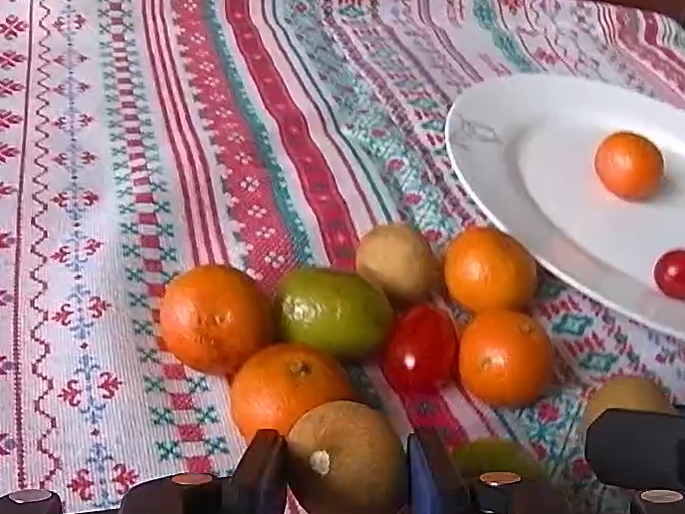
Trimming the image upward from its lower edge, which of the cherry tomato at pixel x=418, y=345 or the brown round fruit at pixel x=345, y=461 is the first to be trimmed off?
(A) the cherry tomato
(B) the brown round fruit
B
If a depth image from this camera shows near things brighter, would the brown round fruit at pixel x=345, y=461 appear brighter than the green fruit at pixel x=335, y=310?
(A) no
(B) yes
B
